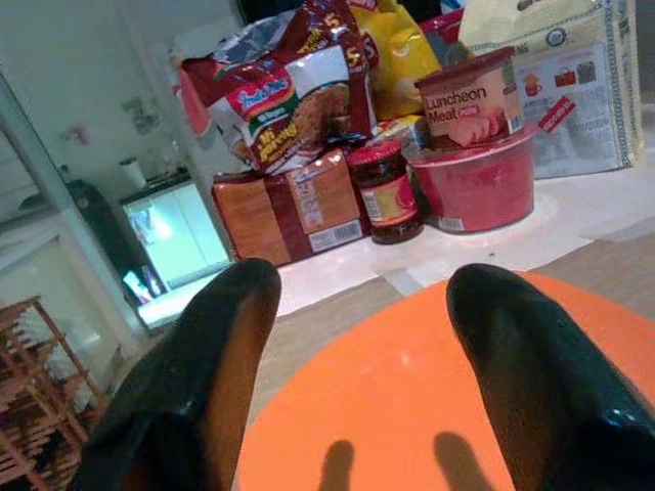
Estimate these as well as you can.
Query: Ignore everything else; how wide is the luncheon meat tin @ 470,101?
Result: Best guess: 3.6 inches.
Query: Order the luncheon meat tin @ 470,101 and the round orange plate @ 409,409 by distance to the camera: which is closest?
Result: The nearer one is the round orange plate.
